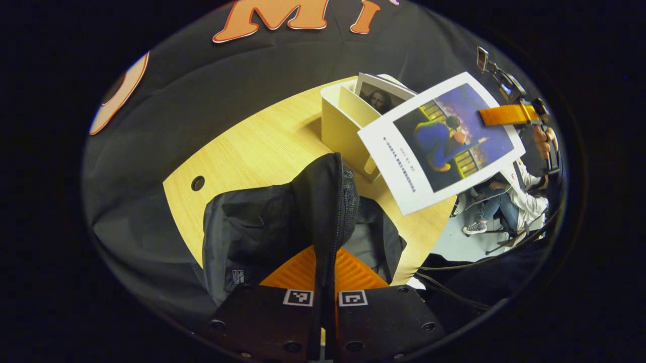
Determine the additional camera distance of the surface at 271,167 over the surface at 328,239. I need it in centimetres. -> around 33.4 centimetres
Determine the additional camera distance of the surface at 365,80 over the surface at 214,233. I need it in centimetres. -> around 4.9 centimetres
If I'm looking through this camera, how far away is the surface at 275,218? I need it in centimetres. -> around 33.6 centimetres
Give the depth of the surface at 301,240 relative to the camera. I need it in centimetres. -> around 29.8 centimetres
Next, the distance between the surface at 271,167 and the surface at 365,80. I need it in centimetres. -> around 38.2 centimetres
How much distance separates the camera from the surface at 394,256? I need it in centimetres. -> around 29.7 centimetres
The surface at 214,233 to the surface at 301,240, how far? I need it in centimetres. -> around 19.5 centimetres
